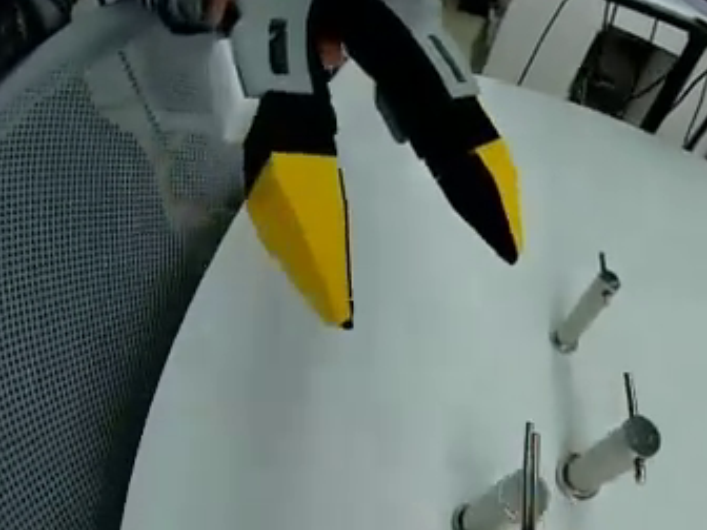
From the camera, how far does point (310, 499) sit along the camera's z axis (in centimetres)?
18.6

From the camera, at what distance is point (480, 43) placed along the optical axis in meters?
2.535

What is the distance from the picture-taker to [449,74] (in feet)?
0.527

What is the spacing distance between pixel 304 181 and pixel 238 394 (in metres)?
0.143

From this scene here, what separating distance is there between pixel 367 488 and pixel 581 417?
127 mm

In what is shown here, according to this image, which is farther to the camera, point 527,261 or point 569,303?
point 527,261

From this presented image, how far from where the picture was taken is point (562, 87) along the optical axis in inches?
67.18

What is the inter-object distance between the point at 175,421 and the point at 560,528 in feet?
0.670

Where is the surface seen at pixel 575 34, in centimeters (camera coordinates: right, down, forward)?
(82.6, -102.5, 154.4)

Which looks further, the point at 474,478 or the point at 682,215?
the point at 682,215

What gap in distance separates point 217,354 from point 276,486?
8.0 centimetres

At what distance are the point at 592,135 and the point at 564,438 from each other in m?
0.367

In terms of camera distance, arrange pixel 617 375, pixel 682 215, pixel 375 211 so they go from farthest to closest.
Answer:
pixel 682 215 → pixel 375 211 → pixel 617 375

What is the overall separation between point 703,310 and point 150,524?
0.407 meters

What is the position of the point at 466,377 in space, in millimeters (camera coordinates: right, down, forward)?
(60, 61, 231)

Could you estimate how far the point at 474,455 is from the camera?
0.659ft

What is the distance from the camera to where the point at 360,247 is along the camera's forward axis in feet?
0.957

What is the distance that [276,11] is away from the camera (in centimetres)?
13.0

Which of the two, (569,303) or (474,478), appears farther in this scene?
(569,303)

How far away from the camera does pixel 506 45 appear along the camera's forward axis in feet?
5.766

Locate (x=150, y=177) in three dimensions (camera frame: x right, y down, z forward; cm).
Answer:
(-13.8, -6.0, 27.0)

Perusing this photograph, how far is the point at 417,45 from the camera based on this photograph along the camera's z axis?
6.26 inches

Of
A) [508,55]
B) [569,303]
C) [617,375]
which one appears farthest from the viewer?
[508,55]
